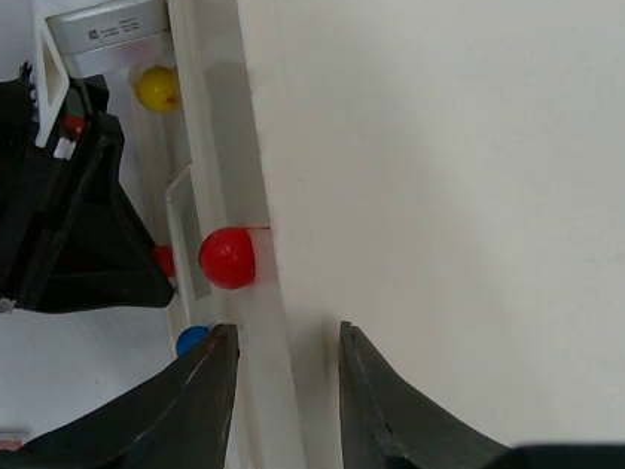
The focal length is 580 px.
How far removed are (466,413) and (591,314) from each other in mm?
56

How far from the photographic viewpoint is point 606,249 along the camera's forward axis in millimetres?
190

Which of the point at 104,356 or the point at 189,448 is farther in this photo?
the point at 104,356

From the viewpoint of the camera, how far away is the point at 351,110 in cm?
15.4

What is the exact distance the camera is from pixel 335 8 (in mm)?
152

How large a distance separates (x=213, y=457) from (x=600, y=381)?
0.137 meters

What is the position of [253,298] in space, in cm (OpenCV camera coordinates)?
(-1.7, 1.8, 16.6)

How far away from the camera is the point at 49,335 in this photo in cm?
33.6

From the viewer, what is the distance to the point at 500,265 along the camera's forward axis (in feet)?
0.569

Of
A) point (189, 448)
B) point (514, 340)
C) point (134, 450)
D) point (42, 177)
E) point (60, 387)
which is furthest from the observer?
point (60, 387)

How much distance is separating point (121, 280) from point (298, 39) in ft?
0.556

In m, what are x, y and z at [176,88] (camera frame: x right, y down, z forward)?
(-0.055, -0.058, 0.238)

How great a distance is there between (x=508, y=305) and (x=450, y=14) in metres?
0.086

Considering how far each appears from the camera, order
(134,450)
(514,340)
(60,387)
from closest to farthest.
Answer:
(134,450) → (514,340) → (60,387)

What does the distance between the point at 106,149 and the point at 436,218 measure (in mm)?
146

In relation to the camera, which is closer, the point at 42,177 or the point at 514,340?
the point at 514,340

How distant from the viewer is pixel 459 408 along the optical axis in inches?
6.53

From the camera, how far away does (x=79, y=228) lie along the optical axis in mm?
255

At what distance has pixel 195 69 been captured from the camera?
190 mm

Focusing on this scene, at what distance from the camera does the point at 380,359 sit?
0.379ft

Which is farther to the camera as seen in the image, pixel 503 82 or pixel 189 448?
pixel 503 82

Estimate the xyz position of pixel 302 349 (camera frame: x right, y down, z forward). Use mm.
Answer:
(-2, 28, 143)

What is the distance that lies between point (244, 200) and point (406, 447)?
101mm
